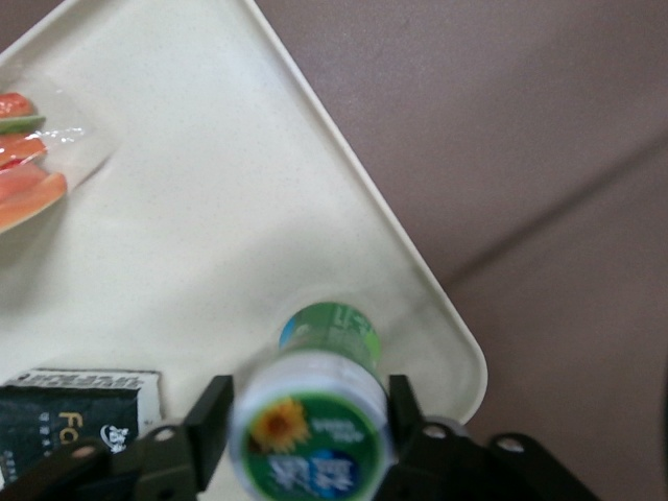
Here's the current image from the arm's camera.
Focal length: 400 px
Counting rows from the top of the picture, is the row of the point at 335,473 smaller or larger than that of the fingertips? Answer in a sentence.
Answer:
The row number is larger for the point at 335,473.
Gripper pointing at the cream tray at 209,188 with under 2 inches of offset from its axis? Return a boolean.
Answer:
False
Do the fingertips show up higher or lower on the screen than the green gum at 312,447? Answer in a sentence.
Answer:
The fingertips are higher in the frame.
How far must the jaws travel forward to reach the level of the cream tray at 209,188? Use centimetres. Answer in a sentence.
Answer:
The fingertips would draw even with the cream tray at 209,188 after a forward move of 5 centimetres.
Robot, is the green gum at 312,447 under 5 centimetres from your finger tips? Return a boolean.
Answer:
True
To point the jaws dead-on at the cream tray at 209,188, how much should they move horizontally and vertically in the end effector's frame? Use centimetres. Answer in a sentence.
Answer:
It's 5 centimetres to the left and 8 centimetres up in the gripper's frame.
